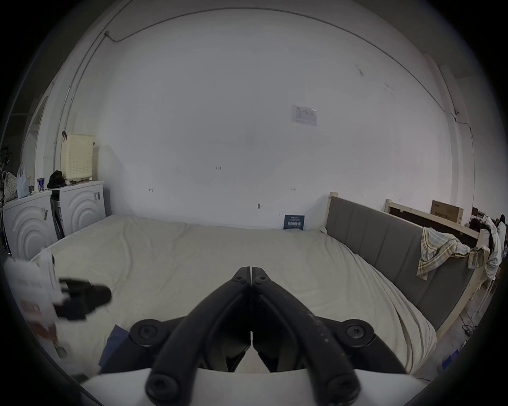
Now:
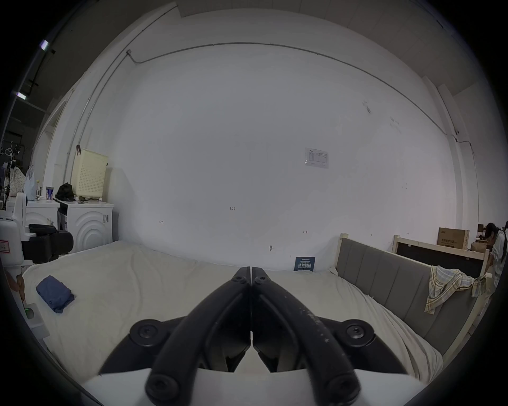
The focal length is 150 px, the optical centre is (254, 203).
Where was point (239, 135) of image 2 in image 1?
[222, 95]
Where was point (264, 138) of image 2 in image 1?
[248, 97]
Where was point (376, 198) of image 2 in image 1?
[368, 160]
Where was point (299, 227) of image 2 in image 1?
[287, 184]
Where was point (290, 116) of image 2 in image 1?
[276, 75]
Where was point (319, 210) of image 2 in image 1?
[307, 167]
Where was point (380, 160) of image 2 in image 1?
[372, 123]
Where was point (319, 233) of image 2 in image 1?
[308, 191]
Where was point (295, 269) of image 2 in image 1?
[285, 227]
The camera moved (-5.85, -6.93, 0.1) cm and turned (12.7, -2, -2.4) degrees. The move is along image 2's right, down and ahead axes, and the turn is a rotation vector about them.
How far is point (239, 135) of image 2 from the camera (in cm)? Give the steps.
Same point in image 1: (222, 95)
Lens distortion: too large to triangulate
Depth ~ 119.1 cm
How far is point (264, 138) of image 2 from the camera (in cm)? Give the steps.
Same point in image 1: (248, 97)
Lens distortion: too large to triangulate
Depth ~ 119.1 cm
